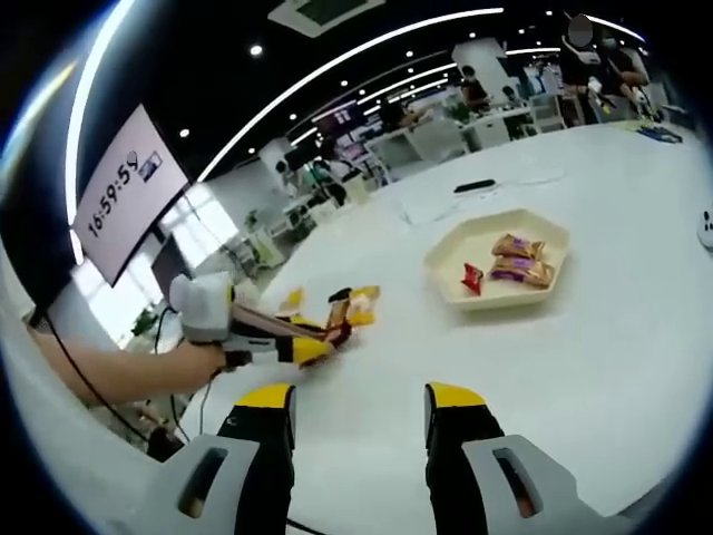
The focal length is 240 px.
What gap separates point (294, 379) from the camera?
31.5 centimetres

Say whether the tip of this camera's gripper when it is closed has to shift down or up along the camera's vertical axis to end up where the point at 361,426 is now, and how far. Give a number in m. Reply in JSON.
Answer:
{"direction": "down", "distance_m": 0.098}

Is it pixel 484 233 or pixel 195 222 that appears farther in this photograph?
pixel 195 222

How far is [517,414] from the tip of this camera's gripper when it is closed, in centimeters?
13.2

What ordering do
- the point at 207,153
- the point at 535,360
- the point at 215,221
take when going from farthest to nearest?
the point at 215,221
the point at 207,153
the point at 535,360

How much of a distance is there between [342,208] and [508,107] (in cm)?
357.0

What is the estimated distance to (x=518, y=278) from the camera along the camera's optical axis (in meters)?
0.24

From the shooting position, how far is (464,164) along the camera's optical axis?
0.79 metres

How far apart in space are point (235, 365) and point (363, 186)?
32.70 inches

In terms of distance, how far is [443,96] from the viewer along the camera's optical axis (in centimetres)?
277.6

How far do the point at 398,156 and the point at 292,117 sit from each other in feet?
14.71

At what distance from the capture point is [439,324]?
0.27 metres

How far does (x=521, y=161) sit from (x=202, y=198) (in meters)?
5.31

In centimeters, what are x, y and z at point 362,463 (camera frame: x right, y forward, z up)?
(0.2, 17.0, -17.5)

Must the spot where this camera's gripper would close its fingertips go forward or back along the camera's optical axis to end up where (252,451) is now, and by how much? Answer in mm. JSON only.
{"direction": "back", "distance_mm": 75}

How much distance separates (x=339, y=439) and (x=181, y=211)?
5.19m

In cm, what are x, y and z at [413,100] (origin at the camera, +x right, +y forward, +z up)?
(120.6, 413.9, 395.0)

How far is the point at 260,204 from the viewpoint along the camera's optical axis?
15.817 feet

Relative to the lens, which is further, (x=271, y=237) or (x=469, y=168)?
(x=271, y=237)

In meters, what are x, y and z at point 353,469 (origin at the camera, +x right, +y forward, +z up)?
(-0.006, 0.166, -0.182)

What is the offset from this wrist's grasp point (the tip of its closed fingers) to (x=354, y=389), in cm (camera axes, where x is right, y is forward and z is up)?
(-1.8, 12.5, -7.7)

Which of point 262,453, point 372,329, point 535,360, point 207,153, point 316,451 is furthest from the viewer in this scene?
point 207,153

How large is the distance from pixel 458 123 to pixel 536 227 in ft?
8.89

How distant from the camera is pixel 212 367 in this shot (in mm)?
218

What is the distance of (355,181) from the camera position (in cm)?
88.6

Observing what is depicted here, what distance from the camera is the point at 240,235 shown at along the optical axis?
4306 millimetres

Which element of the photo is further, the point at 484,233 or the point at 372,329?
the point at 484,233
